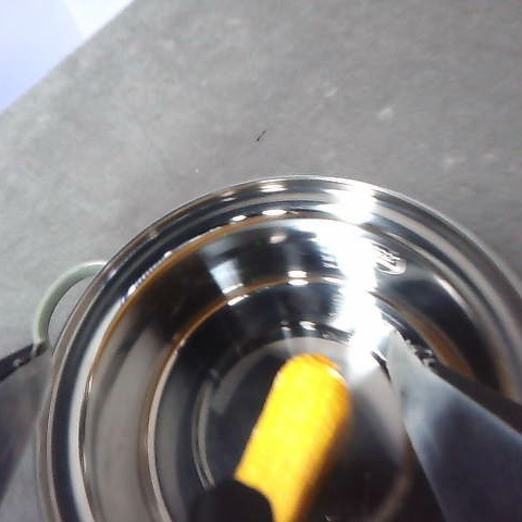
### How far are you from the steamer located at [150, 325]? Measure from the fingertips. In inches, please. Leave out the unit.
6.7

### Identify whether the corn located at [297, 435] is left or right of the gripper in the image.
right

### How far must you still advance to be level with the corn located at [297, 435] in inches? Leave out the unit.
3.3

### need the TCP aimed at the corn located at [297, 435], camera frame up or down?
down

